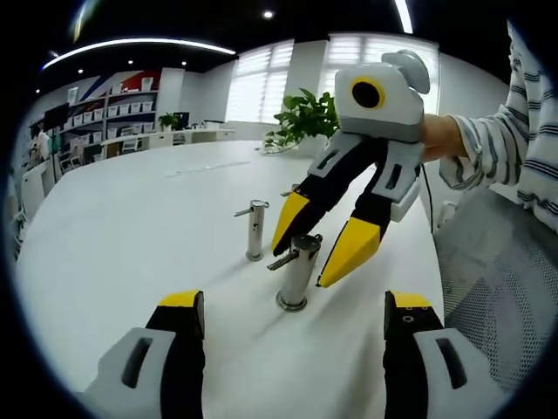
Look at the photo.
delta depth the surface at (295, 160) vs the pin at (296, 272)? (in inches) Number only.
24.9
